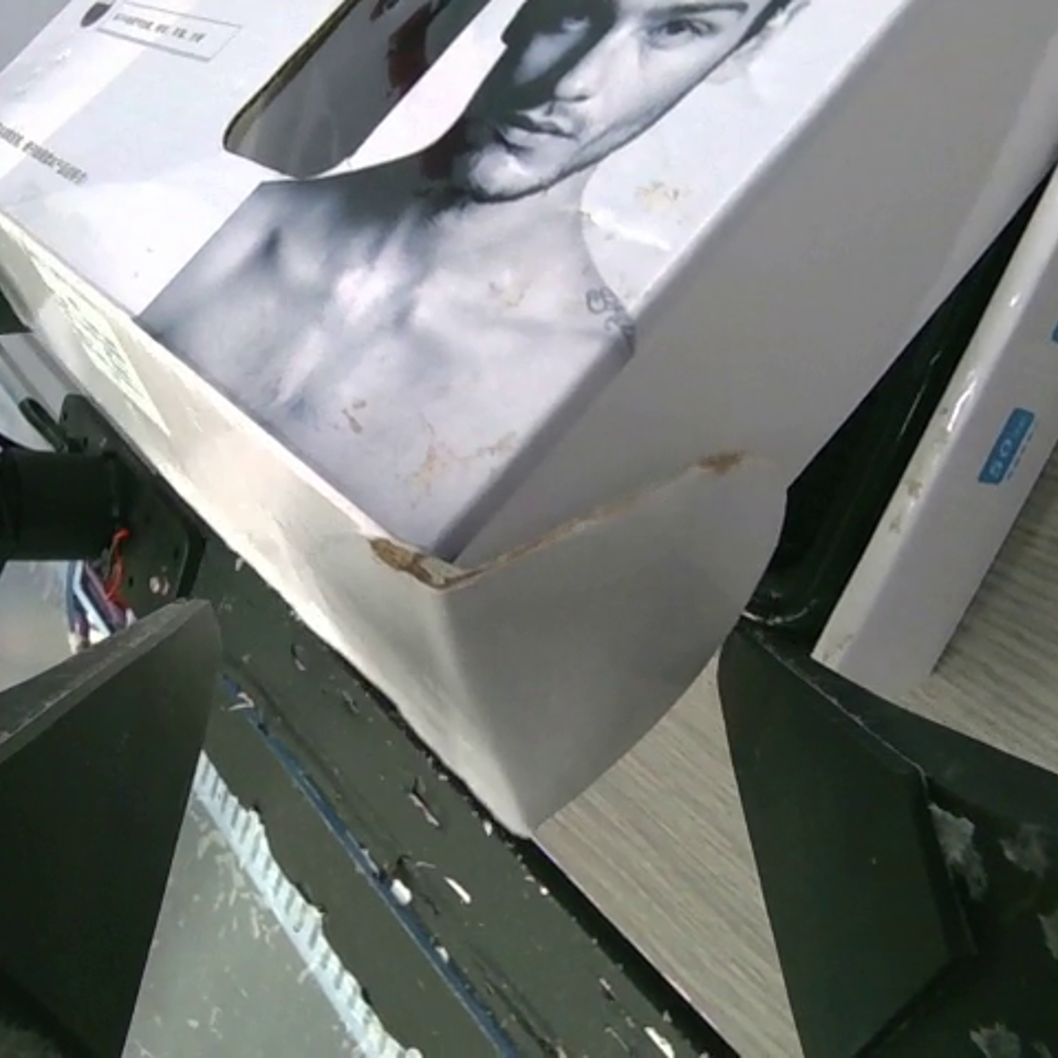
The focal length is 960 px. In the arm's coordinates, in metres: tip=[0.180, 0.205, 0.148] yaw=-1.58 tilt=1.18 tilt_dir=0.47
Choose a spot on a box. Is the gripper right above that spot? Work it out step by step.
Box: at (477, 270)
Where the gripper would land: (453, 640)
Offset right in the image ≈ 0.026 m
Offset up in the image ≈ 0.047 m
Image right, in the arm's axes = (cos(yaw), sin(yaw)) = (cos(-1.58), sin(-1.58)) = (-0.009, -1.000)
Image up, in the arm's axes = (-sin(yaw), cos(yaw)) = (1.000, -0.009)
Move = offset right × image right + offset up × image up = 0.026 × (-0.009, -1.000) + 0.047 × (1.000, -0.009) = (0.047, -0.026) m
Goal = tip + move = (0.180, 0.205) + (0.047, -0.026) = (0.227, 0.179) m
Length of the move = √(0.047² + (-0.026)²) = 0.054 m
Lined up (within 0.02 m)? 0.054 ≥ 0.02, so no
